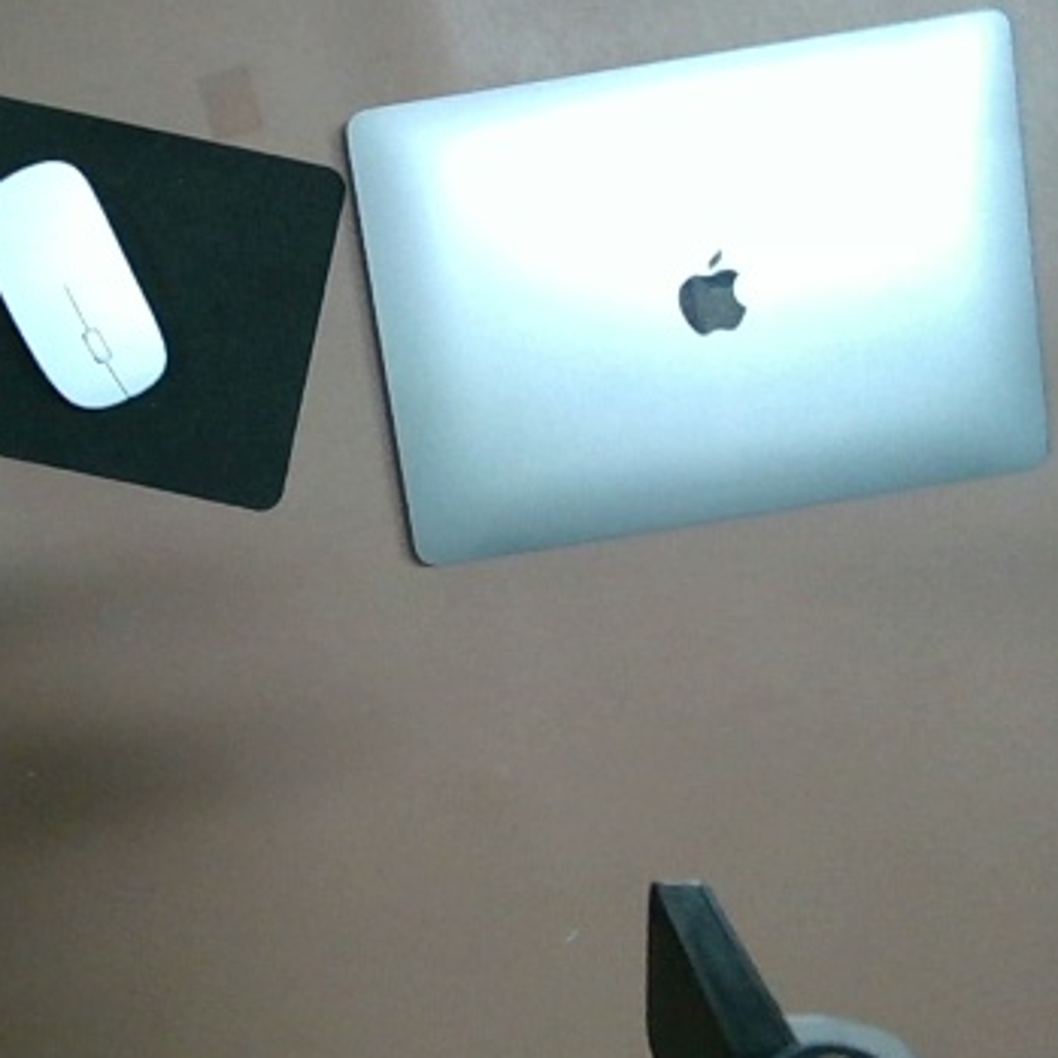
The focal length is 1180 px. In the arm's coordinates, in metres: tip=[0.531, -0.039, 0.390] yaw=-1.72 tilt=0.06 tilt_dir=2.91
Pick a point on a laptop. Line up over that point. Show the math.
Laptop: pixel (707, 289)
Going straight down, the gripper lands at: (364, 482)
Offset right in the image ≈ 0.159 m
Offset up in the image ≈ 0.087 m
Image right, in the arm's axes = (cos(yaw), sin(yaw)) = (cos(-1.72), sin(-1.72)) = (-0.149, -0.989)
Image up, in the arm's axes = (-sin(yaw), cos(yaw)) = (0.989, -0.149)
Move = offset right × image right + offset up × image up = 0.159 × (-0.149, -0.989) + 0.087 × (0.989, -0.149) = (0.062, -0.170) m
Goal = tip + move = (0.531, -0.039) + (0.062, -0.170) = (0.593, -0.209) m
Length of the move = √(0.062² + (-0.170)²) = 0.181 m
Already lined up (within 0.02 m)? 0.181 ≥ 0.02, so no
